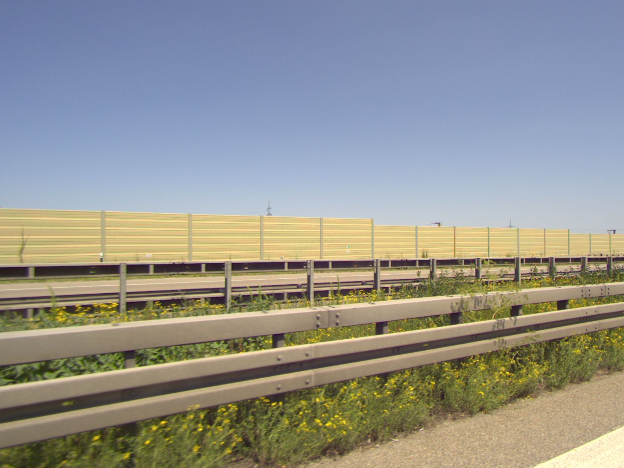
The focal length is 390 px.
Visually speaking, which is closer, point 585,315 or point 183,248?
point 585,315

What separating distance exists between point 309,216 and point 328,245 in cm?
277

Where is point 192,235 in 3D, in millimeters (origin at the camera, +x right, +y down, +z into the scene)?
(-7985, 99, 26459)

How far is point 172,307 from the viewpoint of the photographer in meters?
4.92

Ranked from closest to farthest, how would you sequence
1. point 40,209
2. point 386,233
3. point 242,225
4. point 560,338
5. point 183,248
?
point 560,338
point 40,209
point 183,248
point 242,225
point 386,233

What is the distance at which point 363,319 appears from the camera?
11.0 feet

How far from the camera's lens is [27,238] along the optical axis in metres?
22.5

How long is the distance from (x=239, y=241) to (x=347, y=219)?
9.33 meters

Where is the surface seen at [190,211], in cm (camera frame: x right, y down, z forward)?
(-809, -145, 2642)

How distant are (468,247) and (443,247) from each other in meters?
3.58

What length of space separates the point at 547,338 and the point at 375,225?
96.2 ft

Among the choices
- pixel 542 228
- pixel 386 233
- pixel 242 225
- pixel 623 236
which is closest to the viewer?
pixel 242 225

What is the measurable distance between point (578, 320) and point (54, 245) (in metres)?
25.7

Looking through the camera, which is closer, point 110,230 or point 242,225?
point 110,230

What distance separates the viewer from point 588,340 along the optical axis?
4709 millimetres

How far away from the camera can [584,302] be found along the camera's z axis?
5.65 m

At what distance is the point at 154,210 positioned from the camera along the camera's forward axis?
25459mm

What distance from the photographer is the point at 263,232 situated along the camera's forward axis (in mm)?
28770

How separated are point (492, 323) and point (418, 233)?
3305cm

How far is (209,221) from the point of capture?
27.0 metres

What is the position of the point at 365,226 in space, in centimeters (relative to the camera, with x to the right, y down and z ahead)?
(462, -61, 3297)

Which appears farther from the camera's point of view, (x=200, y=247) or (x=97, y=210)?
(x=200, y=247)

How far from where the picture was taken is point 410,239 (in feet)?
116
